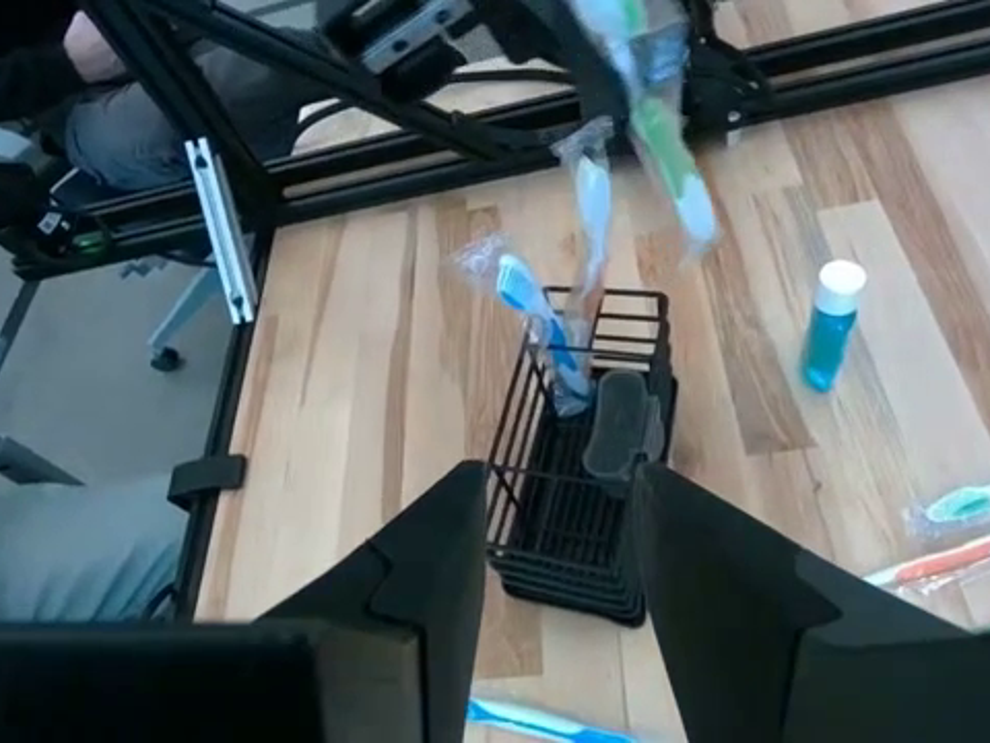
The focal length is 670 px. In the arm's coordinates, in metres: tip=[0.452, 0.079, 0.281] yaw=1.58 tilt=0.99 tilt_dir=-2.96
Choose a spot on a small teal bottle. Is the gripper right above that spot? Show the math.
Small teal bottle: at (832, 327)
Going straight down, the gripper lands at: (659, 725)
Offset right in the image ≈ 0.121 m
Offset up in the image ≈ 0.184 m
Image right, in the arm's axes = (cos(yaw), sin(yaw)) = (cos(1.58), sin(1.58)) = (-0.009, 1.000)
Image up, in the arm's axes = (-sin(yaw), cos(yaw)) = (-1.000, -0.009)
Move = offset right * image right + offset up * image up = 0.121 * (-0.009, 1.000) + 0.184 * (-1.000, -0.009) = (-0.185, 0.119) m
Target = tip + move = (0.452, 0.079) + (-0.185, 0.119) = (0.267, 0.198) m
Length of the move = sqrt((-0.185)^2 + 0.119^2) = 0.220 m
Lined up (within 0.02 m)? 0.220 >= 0.02, so no
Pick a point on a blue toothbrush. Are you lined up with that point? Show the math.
Blue toothbrush: at (559, 351)
Going straight down, the gripper lands at: (659, 725)
Offset right in the image ≈ -0.024 m
Offset up in the image ≈ 0.165 m
Image right, in the arm's axes = (cos(yaw), sin(yaw)) = (cos(1.58), sin(1.58)) = (-0.009, 1.000)
Image up, in the arm's axes = (-sin(yaw), cos(yaw)) = (-1.000, -0.009)
Move = offset right * image right + offset up * image up = -0.024 * (-0.009, 1.000) + 0.165 * (-1.000, -0.009) = (-0.165, -0.025) m
Target = tip + move = (0.452, 0.079) + (-0.165, -0.025) = (0.287, 0.054) m
Length of the move = sqrt((-0.165)^2 + (-0.025)^2) = 0.167 m
Lined up (within 0.02 m)? 0.167 >= 0.02, so no
